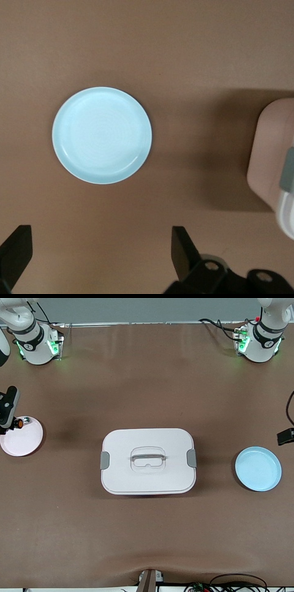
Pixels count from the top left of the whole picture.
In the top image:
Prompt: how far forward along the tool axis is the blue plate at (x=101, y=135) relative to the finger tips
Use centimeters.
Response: Only counting the approach direction, the blue plate at (x=101, y=135) is forward of the fingertip plane by 30.0 centimeters.

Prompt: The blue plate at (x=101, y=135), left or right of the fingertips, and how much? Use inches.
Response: The left-right offset of the blue plate at (x=101, y=135) with respect to the end effector is 0.8 inches to the left.

